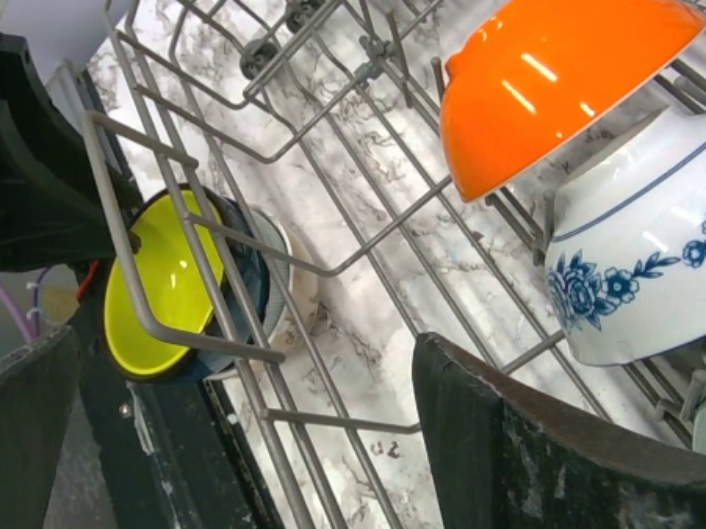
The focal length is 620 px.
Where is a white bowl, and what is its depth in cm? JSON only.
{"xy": [656, 246], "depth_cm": 19.1}
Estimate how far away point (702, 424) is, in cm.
19.2
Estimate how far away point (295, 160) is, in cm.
48.2
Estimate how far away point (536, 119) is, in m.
0.231
